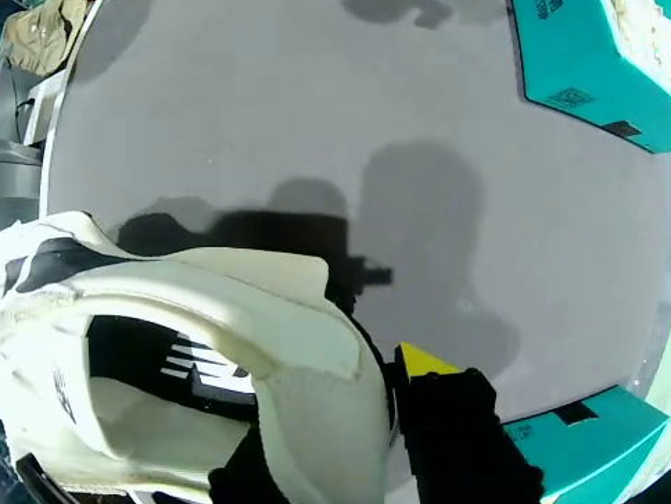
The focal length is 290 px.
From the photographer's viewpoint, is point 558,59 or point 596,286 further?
point 596,286

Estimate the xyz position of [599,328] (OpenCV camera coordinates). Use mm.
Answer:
(351, 111, 268)

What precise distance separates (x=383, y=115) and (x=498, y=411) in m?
0.364

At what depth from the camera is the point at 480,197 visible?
25.2 cm

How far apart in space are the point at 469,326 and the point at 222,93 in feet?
1.116

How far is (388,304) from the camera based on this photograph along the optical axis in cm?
26.8

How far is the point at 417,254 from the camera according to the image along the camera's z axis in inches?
10.28

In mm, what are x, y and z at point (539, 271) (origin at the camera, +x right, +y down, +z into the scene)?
(217, 23, 260)

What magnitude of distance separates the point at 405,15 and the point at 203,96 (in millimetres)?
223

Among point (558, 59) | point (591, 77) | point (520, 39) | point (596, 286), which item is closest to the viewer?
point (591, 77)

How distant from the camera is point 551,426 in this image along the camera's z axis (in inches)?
9.94

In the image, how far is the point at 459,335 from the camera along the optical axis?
27.1cm

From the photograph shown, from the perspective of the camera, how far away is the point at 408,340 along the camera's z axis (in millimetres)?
273

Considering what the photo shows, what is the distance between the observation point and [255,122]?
0.815ft

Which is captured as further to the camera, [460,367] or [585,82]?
[460,367]

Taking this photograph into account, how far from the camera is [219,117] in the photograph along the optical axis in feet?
0.813

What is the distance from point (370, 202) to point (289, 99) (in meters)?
0.123

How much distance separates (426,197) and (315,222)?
0.102 meters

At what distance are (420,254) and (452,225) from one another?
4.1 centimetres

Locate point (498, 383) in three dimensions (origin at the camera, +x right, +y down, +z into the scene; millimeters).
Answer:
(184, 158, 280)

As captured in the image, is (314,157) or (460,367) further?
(460,367)

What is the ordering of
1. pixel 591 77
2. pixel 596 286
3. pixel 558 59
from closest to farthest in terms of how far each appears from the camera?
pixel 591 77, pixel 558 59, pixel 596 286

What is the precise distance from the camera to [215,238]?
0.866ft
